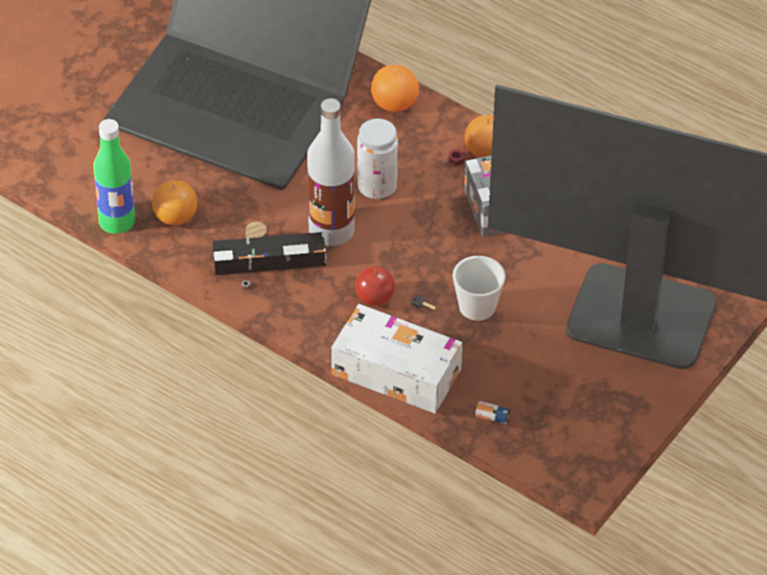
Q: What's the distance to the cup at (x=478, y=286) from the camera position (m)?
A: The depth is 5.04 meters.
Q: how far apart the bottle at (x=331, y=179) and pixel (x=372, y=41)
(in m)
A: Looks like 1.32 meters.
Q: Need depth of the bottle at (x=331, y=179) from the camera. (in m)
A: Somewhere near 4.99 meters.
